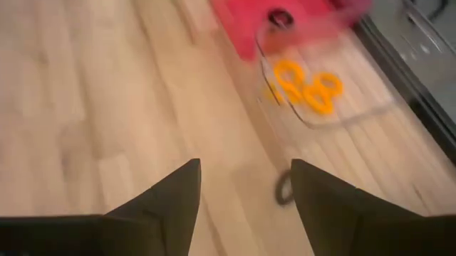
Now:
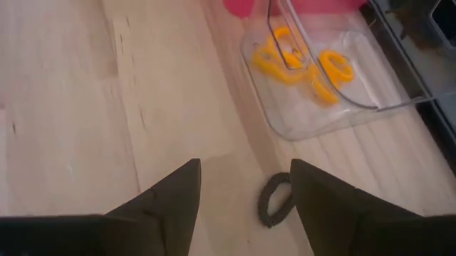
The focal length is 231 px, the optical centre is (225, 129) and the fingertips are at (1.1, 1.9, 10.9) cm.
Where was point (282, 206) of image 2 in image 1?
[292, 192]
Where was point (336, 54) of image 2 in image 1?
[328, 74]
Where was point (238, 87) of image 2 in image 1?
[253, 114]
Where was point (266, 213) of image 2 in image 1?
[281, 197]
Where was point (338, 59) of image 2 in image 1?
[329, 78]
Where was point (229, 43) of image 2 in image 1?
[244, 84]
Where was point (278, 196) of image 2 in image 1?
[288, 186]
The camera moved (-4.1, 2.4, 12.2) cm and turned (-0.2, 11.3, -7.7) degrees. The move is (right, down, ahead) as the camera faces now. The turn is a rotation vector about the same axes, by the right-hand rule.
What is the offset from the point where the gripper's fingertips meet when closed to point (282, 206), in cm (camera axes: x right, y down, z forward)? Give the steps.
Match in image 1: (292, 192)
Lens distortion: small
With the camera's turn undone = (292, 192) rotated by (0.2, -11.3, 7.7) degrees = (236, 194)
Parallax in x = 236 - 282 = -46 px
Pixels from centre = 236 - 225 = 11 px
Depth = (focal length · move right - pixels from centre · move ahead) / parallax = (231 · (-4.1) - 11 · 12.2) / (-46) = (-947.1 - 134.2) / (-46) = -1081.3 / (-46) = 23.5 cm
Right of the camera = (x - centre x) · depth / focal length = (282 - 225) · 23.5 / 231 = 5.8 cm
Down from the camera = (y - centre y) · depth / focal length = (206 - 129) · 23.5 / 231 = 7.8 cm
Offset = (right, down, depth) - fingertips = (5.8, 7.8, 23.5) - (1.1, 1.9, 10.9) = (4.7, 5.9, 12.6) cm
If I closed now, would that point be between the fingertips? no
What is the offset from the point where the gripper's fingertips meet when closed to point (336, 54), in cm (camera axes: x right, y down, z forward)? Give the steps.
Match in image 1: (328, 74)
Lens distortion: small
With the camera's turn undone = (328, 74) rotated by (0.2, -11.3, 7.7) degrees = (283, 87)
Parallax in x = 283 - 336 = -53 px
Pixels from centre = 283 - 225 = 58 px
Depth = (focal length · move right - pixels from centre · move ahead) / parallax = (231 · (-4.1) - 58 · 12.2) / (-53) = (-947.1 - 707.6) / (-53) = -1654.7 / (-53) = 31.2 cm
Right of the camera = (x - centre x) · depth / focal length = (336 - 225) · 31.2 / 231 = 15.0 cm
Down from the camera = (y - centre y) · depth / focal length = (54 - 129) · 31.2 / 231 = -10.1 cm
Offset = (right, down, depth) - fingertips = (15.0, -10.1, 31.2) - (1.1, 1.9, 10.9) = (13.9, -12.0, 20.3) cm
If I closed now, would that point be between the fingertips? no
